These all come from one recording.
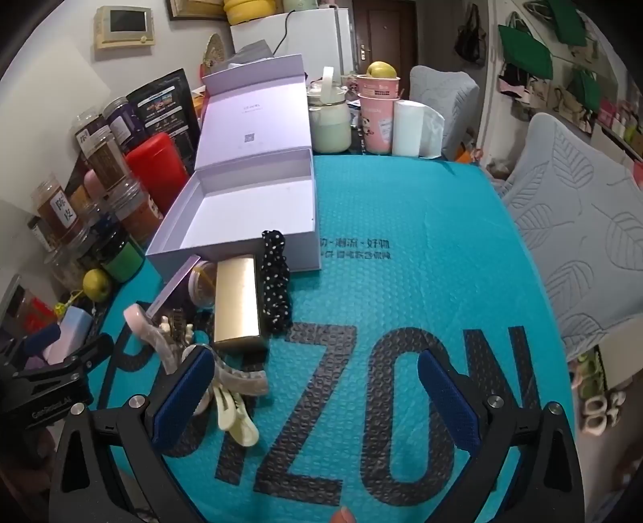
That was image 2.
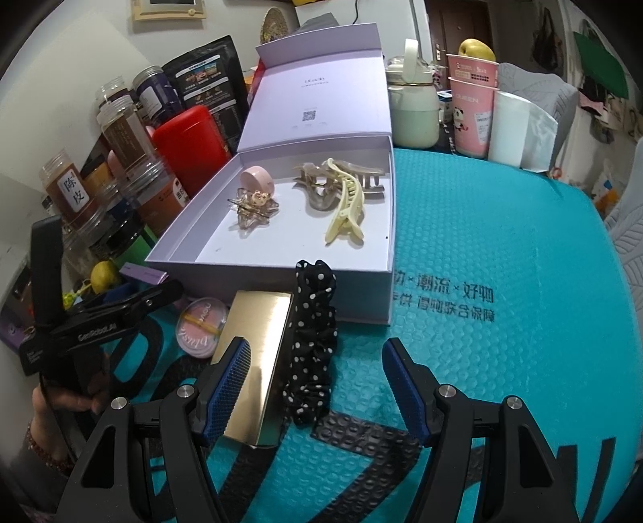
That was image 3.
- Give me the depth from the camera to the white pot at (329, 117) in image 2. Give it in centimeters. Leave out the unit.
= 42.2
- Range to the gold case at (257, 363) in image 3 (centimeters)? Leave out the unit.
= 13.7
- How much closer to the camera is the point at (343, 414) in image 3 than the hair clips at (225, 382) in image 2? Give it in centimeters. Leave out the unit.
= 4.2
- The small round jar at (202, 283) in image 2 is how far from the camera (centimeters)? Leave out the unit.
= 25.3
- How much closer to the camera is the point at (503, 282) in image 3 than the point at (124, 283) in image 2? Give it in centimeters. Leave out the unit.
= 15.0
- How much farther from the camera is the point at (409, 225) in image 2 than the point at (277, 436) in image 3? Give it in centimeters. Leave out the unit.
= 19.4
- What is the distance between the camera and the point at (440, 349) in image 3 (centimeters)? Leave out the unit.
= 15.3
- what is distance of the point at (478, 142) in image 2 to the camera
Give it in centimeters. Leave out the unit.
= 145.9
